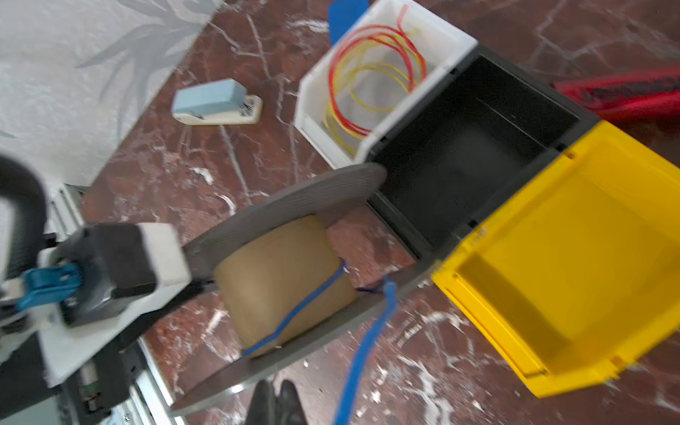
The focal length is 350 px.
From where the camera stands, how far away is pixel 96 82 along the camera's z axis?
571 mm

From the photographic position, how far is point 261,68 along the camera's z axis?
54.1 cm

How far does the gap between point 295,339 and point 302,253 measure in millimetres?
48

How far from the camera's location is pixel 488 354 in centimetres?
38.2

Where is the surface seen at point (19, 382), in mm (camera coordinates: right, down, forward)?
(-158, 80, 149)

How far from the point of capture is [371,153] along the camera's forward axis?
37.5cm

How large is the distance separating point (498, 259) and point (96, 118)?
70.6cm

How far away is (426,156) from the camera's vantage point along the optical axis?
1.426 ft

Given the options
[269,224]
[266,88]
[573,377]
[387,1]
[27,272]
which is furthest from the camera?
[266,88]

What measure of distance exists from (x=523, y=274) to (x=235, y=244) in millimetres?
296

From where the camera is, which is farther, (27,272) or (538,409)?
(538,409)

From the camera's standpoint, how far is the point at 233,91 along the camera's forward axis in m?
0.47

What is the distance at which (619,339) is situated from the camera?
0.31 meters

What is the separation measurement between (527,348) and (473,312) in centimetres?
4.5

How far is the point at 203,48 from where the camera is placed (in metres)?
0.59

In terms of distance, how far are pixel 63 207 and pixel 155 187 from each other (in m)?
0.25

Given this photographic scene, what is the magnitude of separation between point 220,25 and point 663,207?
0.62 metres

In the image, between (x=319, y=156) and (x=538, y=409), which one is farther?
(x=319, y=156)

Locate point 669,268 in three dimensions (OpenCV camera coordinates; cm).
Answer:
(26.8, 4.2, 35.9)

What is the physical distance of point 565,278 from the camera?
0.38 metres

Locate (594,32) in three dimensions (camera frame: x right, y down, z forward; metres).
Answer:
(0.257, -0.177, 0.418)

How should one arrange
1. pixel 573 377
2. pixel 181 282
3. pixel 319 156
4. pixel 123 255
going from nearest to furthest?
pixel 123 255, pixel 181 282, pixel 573 377, pixel 319 156

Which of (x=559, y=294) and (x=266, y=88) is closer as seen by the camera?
(x=559, y=294)
